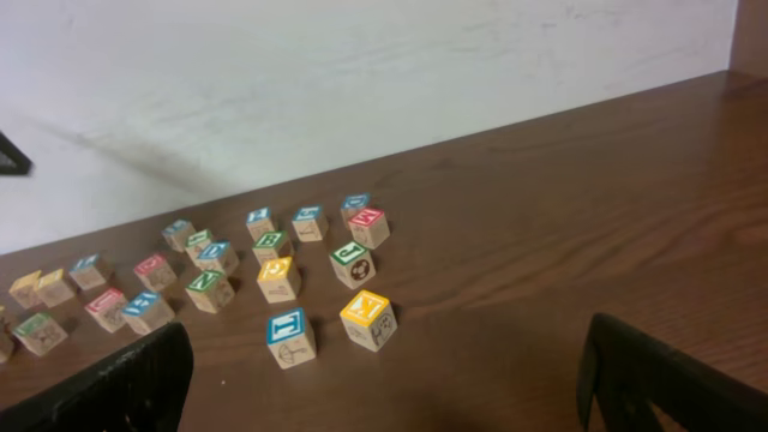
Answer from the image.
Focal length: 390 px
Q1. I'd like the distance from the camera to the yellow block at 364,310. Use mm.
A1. 299 mm

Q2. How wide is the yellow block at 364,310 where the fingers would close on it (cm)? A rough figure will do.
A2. 3 cm

